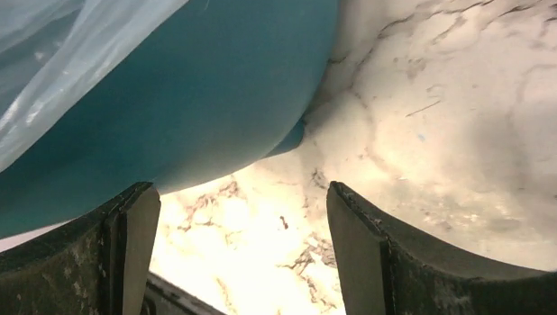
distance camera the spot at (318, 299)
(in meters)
It's 0.249 meters away.
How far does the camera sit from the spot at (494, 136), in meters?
0.158 meters from the camera.
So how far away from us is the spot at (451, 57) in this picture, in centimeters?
16.5 centimeters or so.
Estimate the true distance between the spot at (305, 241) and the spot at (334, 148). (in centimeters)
roughly 6.7 centimeters
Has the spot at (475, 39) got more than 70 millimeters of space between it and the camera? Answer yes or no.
Yes.
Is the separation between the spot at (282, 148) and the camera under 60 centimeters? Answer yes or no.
Yes.
